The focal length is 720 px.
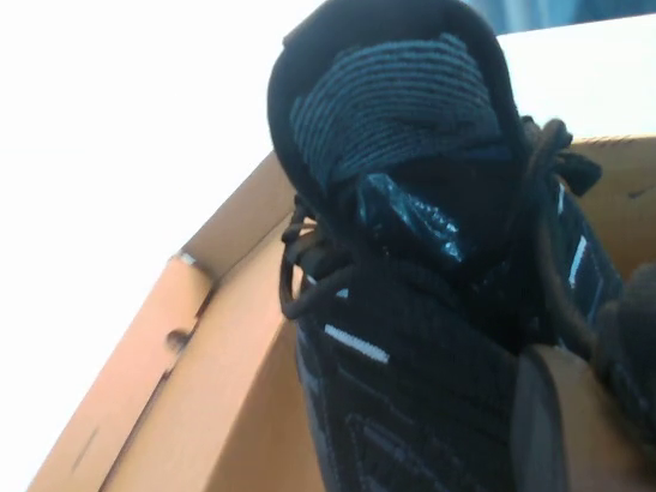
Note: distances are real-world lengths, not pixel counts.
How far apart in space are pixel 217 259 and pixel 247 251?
0.100 ft

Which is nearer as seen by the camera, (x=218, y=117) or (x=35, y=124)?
(x=35, y=124)

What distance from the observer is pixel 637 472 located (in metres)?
0.07

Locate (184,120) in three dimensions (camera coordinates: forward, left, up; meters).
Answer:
(0.605, 0.121, 0.105)

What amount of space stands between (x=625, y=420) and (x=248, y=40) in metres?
0.67

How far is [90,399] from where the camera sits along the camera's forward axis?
1.439 feet

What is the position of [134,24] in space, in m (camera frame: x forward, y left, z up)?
(0.552, 0.147, 0.169)

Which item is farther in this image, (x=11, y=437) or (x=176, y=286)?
(x=176, y=286)

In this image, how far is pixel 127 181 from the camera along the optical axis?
1.750 feet

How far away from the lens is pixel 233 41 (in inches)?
26.87

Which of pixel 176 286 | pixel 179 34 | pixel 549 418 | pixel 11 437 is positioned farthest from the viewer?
pixel 179 34

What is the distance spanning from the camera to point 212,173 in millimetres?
641

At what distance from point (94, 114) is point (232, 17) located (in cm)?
22.6

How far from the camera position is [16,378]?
0.43m

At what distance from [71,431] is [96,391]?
0.03 meters

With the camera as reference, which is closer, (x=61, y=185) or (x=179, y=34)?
(x=61, y=185)

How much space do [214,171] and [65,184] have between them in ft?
0.60

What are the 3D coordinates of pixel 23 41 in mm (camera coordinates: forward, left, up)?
(452, 191, 128)

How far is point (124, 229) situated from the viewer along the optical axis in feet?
1.73

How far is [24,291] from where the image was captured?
440mm

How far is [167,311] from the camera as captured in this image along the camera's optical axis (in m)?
0.48

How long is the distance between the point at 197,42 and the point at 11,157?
0.787ft

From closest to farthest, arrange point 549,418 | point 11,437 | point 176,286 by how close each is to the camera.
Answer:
point 549,418
point 11,437
point 176,286
